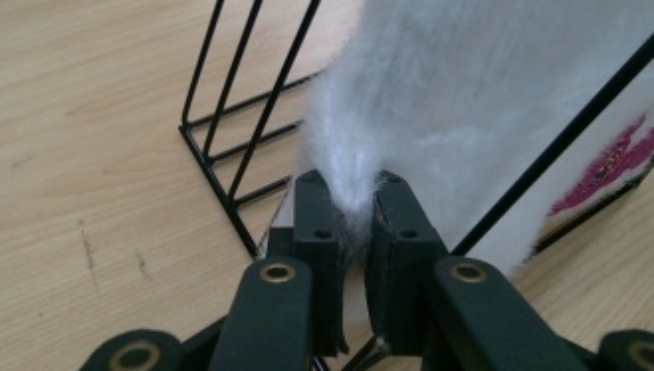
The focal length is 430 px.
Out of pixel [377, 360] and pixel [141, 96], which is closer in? pixel [377, 360]
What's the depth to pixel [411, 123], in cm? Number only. 10.4
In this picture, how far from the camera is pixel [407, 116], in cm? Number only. 10.3
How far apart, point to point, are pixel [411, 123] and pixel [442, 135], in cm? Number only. 1.2
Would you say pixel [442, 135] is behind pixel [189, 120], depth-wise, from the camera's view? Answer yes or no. no
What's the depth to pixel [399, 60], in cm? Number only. 9.8
